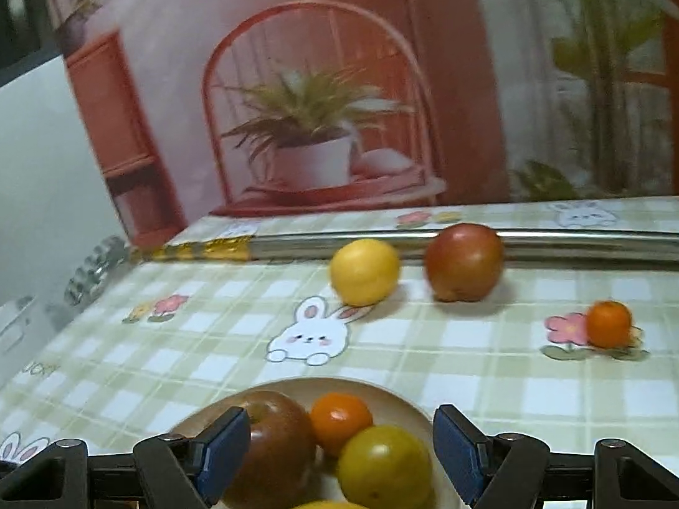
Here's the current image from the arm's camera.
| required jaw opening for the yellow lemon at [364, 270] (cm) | 5.8 |
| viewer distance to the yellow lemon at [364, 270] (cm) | 37.9 |
